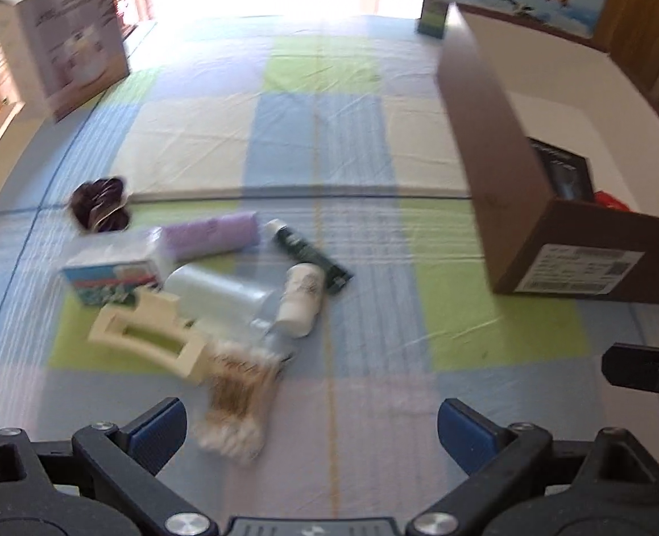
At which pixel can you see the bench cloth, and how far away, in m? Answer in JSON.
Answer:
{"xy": [320, 126], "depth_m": 0.449}

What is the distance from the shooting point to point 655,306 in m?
0.340

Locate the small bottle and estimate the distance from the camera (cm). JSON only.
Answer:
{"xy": [300, 299], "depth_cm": 29.5}

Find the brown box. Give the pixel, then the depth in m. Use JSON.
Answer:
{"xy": [508, 211], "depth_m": 0.310}

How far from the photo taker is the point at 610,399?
0.283m

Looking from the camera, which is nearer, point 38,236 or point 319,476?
point 319,476

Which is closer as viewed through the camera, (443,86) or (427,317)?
(427,317)

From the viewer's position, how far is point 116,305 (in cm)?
29.7

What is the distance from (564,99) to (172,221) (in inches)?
21.82

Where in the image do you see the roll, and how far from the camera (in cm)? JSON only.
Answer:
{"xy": [212, 234], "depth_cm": 32.9}

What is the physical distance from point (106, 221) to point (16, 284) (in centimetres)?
10.7

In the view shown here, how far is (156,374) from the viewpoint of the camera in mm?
279

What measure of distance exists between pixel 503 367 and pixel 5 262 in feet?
1.486

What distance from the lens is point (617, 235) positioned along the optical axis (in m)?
0.261

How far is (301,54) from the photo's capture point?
0.548 meters

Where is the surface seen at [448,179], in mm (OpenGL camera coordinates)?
(120, 90, -415)

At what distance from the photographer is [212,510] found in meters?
0.227

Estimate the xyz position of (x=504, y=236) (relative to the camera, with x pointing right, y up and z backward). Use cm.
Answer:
(13.8, 2.7, -31.8)

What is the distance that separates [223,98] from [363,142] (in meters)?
0.181

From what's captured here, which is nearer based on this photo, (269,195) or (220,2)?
(269,195)

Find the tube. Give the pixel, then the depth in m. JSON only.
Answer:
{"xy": [314, 259], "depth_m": 0.336}

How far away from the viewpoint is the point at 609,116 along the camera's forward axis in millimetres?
468
